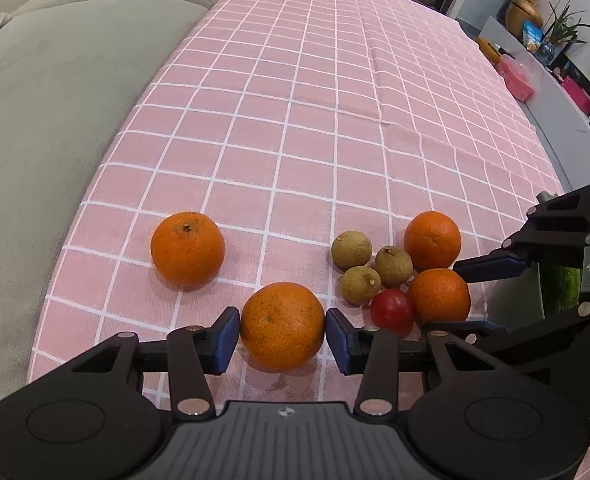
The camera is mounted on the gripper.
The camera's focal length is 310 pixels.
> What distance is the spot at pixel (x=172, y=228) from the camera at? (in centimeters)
about 16.1 centimeters
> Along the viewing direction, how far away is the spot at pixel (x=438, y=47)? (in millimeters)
about 472 millimeters
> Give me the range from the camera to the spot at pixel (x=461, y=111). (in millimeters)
about 356 millimeters
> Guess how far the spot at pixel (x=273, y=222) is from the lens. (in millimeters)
about 214 millimeters
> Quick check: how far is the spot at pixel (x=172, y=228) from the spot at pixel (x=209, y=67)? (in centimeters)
about 22.5 centimeters
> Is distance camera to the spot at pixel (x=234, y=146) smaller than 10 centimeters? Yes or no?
no
